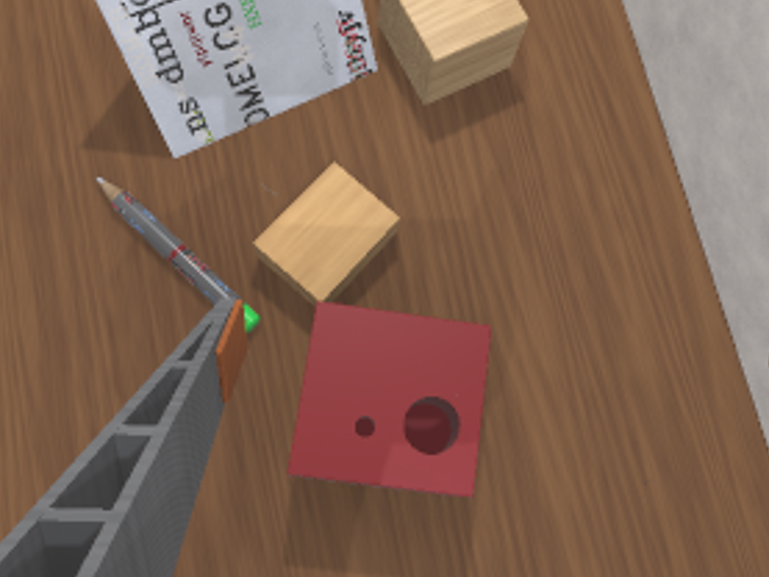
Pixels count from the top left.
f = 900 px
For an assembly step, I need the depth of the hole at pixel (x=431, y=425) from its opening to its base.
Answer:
About 3 centimeters.
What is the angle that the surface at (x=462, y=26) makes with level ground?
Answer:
About 0 deg.
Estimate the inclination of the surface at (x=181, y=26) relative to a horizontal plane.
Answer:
About 62 deg.
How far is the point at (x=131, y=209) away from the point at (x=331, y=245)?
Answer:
About 10 centimeters.
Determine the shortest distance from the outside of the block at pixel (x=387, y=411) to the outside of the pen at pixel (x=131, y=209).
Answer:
About 3 centimeters.
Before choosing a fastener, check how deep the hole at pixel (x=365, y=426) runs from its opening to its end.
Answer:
About 1 centimeter.
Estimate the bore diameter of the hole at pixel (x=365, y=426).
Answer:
About 1 centimeter.
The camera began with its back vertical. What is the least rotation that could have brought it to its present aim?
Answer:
About 78 deg.
